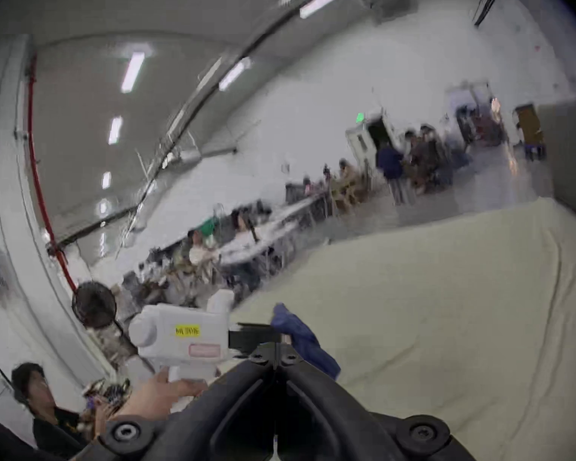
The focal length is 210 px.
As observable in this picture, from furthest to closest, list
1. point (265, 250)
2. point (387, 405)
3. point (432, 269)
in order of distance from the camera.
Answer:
point (265, 250) > point (432, 269) > point (387, 405)

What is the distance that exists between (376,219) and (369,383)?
393.1 centimetres

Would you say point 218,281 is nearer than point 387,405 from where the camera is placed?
No

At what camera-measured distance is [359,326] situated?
2.330ft

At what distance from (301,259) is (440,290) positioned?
1251 millimetres

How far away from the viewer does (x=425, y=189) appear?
3.78 meters

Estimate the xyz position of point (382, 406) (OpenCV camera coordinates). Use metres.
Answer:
(0.238, 0.414, 0.367)

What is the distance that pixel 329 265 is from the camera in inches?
55.44

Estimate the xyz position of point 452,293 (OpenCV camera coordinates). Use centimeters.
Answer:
(60.3, 21.0, 61.0)

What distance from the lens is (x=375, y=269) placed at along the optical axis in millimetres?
1075

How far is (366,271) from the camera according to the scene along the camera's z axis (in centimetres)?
109.8

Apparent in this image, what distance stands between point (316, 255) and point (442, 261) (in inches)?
42.26

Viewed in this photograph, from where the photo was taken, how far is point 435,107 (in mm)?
4614

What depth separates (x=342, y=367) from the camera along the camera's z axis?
554mm

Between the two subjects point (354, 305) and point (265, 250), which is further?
point (265, 250)

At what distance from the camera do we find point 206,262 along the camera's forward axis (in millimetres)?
2785

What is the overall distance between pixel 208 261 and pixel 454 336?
280.7cm

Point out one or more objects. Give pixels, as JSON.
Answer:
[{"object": "shirt", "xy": [305, 341]}]
